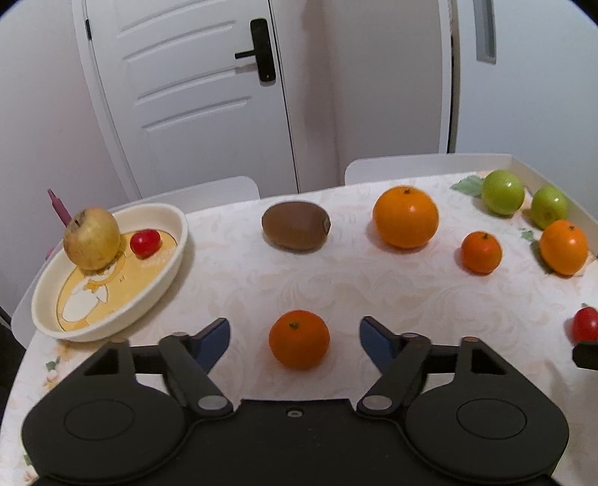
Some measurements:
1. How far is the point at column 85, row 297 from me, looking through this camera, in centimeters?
23.1
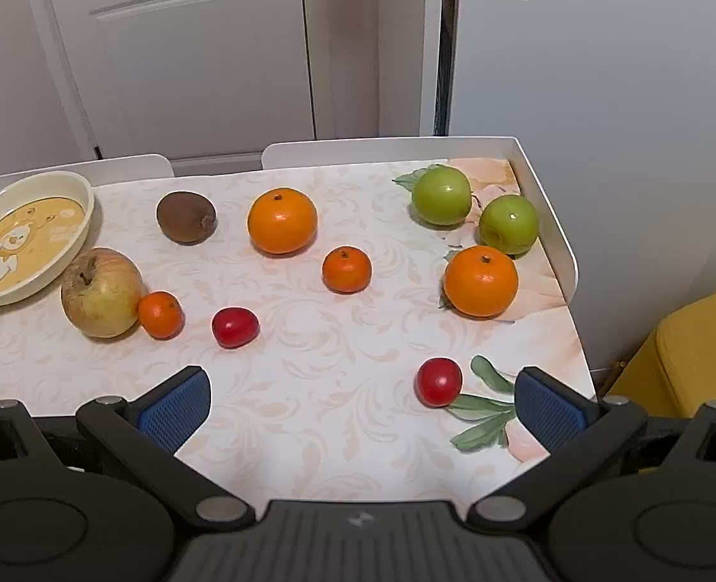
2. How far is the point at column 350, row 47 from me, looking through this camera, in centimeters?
120.6
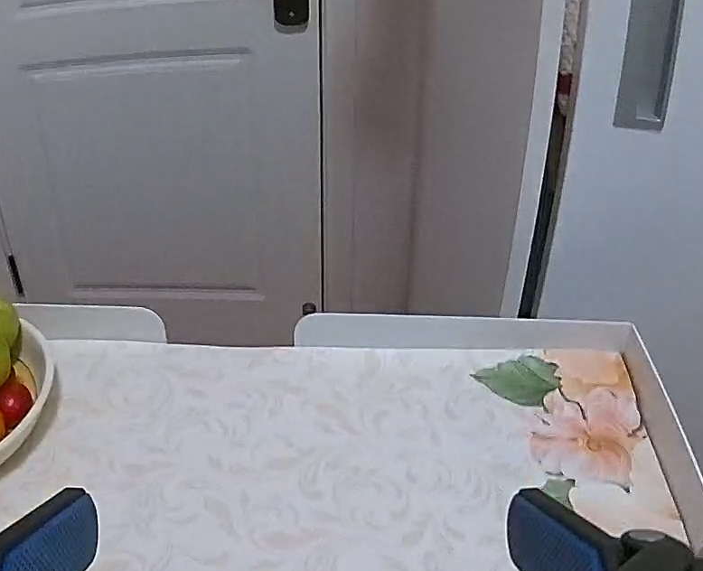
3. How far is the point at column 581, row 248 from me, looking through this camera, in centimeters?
56.5
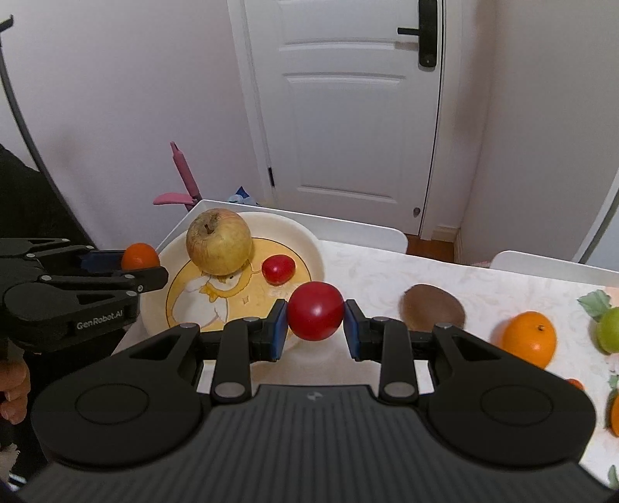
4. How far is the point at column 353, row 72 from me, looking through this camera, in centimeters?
96.0
